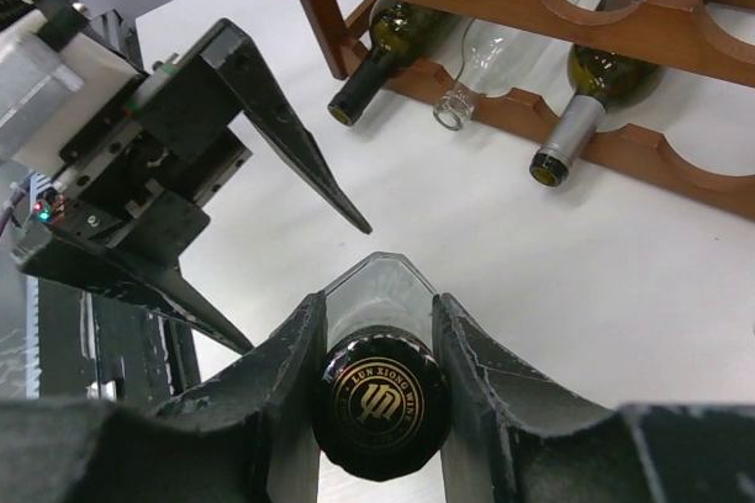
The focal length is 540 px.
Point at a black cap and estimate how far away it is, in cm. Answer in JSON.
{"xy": [381, 390], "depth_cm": 10.6}
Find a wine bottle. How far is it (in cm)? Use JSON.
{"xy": [614, 80], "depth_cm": 39.2}
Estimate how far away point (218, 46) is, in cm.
22.9
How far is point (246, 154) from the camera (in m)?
0.31
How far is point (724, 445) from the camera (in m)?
0.03
